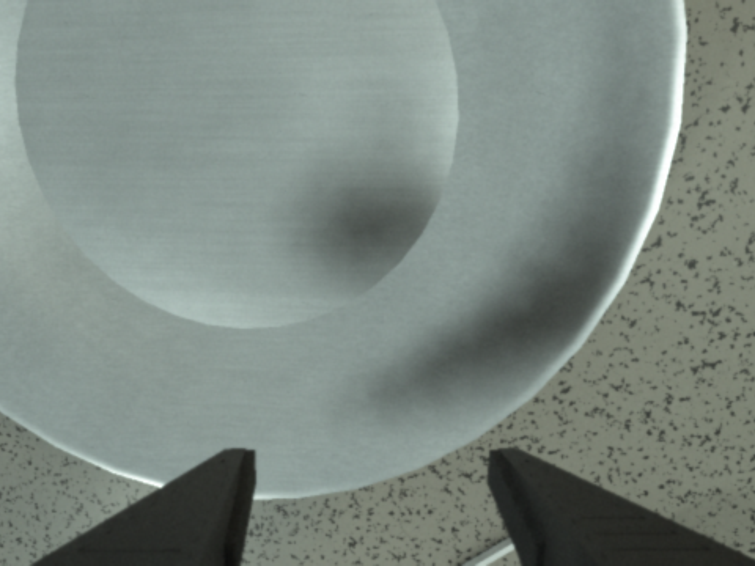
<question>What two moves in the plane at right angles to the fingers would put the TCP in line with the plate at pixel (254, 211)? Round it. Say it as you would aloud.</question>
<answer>left: three centimetres, up: four centimetres</answer>
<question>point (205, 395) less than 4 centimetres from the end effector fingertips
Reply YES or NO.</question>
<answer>NO</answer>
